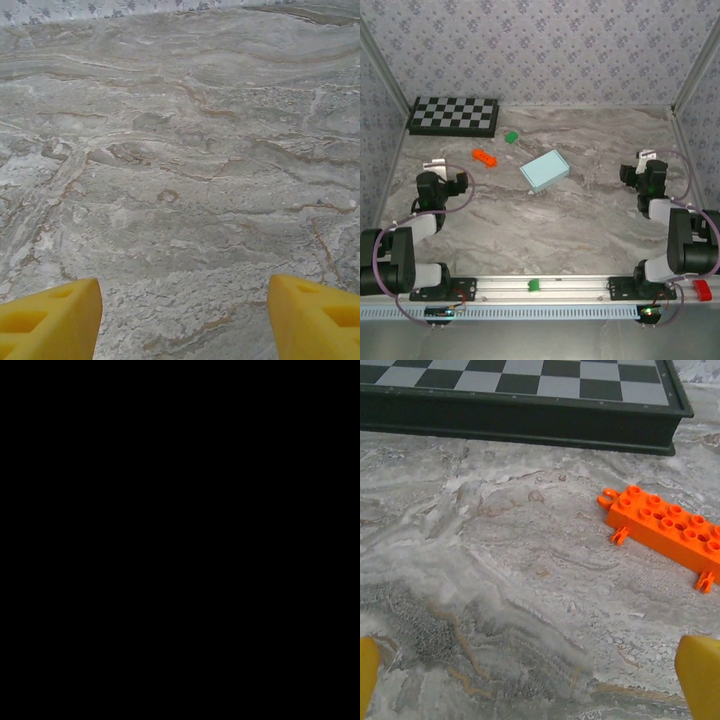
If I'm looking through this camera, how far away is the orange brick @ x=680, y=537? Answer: 0.206 m.
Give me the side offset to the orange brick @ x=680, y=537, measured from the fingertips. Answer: 0.108 m to the right.
